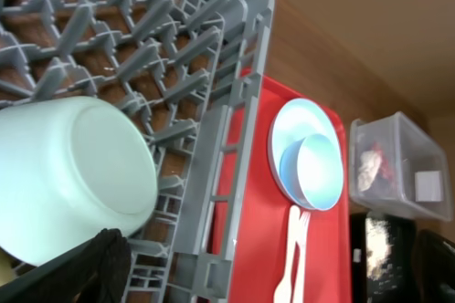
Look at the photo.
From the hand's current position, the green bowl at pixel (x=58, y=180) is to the left.
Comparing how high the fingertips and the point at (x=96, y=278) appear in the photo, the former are higher.
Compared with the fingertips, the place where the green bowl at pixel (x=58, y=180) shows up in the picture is higher.
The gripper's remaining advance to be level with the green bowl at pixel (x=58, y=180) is 6cm.
